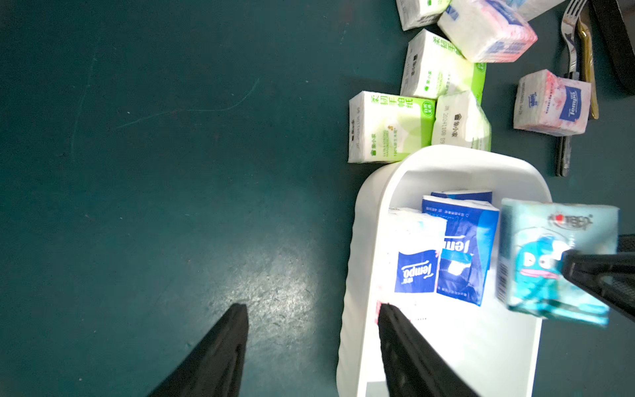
For the TCP to reach the fork seen at x=574, y=73, what translation is needed in the TCP frame?
303 millimetres right, 88 millimetres up and 227 millimetres forward

